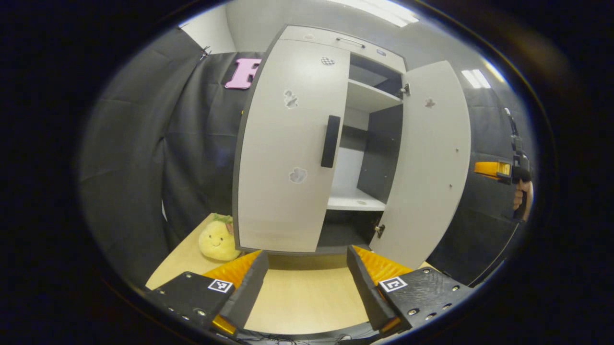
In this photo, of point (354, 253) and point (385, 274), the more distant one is point (354, 253).
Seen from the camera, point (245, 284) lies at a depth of 6.8 centimetres.
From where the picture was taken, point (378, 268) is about 8.4 centimetres away.
